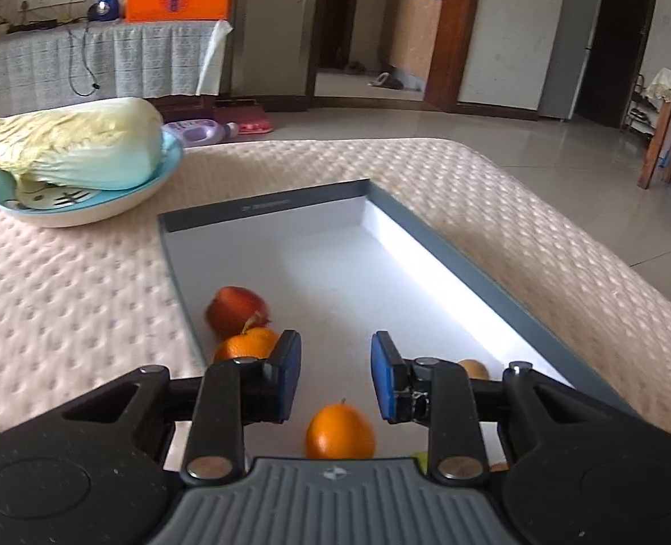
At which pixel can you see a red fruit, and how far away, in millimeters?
[236, 310], 222 millimeters

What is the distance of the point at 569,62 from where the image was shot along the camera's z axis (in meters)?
2.596

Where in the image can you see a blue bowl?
[111,204]

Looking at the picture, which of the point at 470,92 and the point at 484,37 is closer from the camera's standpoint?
the point at 484,37

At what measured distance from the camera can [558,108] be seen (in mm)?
2860

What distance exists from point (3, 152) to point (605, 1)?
427.2 cm

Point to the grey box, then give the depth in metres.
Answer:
[447,252], 0.277 metres

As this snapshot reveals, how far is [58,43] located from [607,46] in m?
4.065

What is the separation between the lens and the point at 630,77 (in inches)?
117.86

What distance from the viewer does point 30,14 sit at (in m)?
1.281

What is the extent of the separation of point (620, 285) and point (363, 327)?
26.4 cm

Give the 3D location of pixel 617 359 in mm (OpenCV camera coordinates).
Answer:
(209, 69, 260)

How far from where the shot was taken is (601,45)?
2.837 m

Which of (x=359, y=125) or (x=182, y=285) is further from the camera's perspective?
(x=359, y=125)

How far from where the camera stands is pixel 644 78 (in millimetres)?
2954

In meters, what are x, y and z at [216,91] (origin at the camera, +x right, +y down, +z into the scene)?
(-0.471, -0.706, 1.519)

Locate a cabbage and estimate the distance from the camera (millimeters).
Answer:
[71, 158], 306 millimeters

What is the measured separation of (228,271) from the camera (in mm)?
288

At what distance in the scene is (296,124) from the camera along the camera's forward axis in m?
2.004

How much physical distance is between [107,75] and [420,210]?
4.857 ft

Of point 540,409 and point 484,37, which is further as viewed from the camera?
point 484,37
